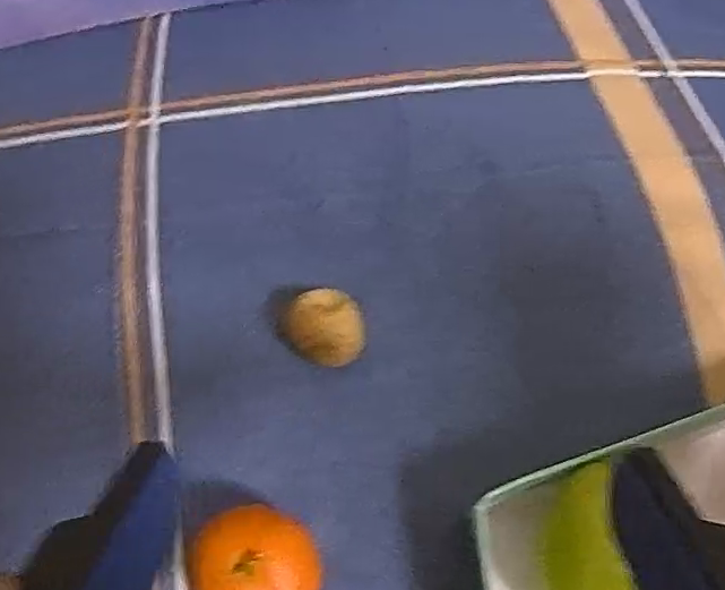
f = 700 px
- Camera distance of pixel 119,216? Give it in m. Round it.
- Maybe 0.26 meters.
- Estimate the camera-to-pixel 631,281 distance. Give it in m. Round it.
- 0.24 meters, roughly.
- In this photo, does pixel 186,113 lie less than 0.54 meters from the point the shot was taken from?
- Yes.
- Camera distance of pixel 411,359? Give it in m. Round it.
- Depth: 0.23 meters.
